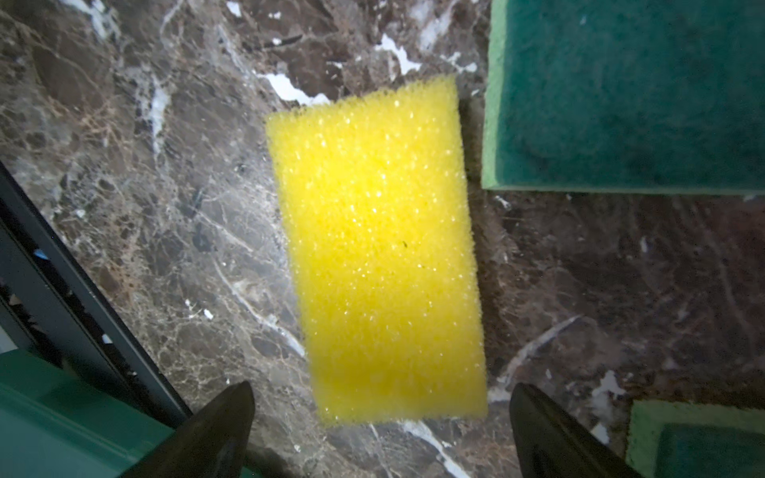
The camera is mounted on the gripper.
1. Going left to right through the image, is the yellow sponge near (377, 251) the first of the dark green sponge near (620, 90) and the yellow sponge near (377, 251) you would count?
Yes
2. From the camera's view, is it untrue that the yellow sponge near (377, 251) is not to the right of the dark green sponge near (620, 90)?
No
